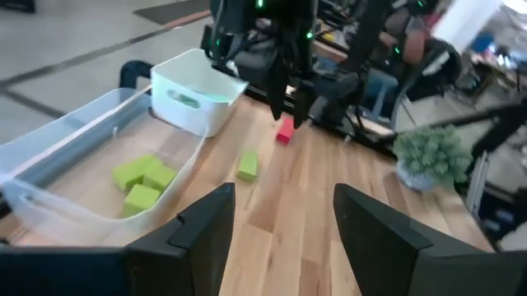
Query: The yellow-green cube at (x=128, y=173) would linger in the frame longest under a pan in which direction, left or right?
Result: Left
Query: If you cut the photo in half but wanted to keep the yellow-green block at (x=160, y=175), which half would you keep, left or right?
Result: Left
